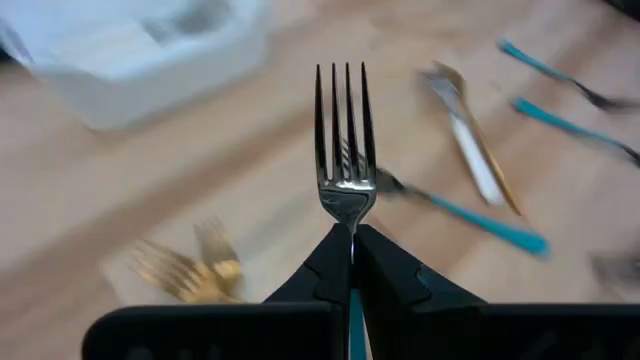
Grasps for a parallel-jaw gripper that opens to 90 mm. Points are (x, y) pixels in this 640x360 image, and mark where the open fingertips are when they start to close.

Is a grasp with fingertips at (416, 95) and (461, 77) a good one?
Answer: Yes

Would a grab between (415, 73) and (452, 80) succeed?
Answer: No

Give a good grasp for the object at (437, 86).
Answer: [[411, 95], [466, 77]]

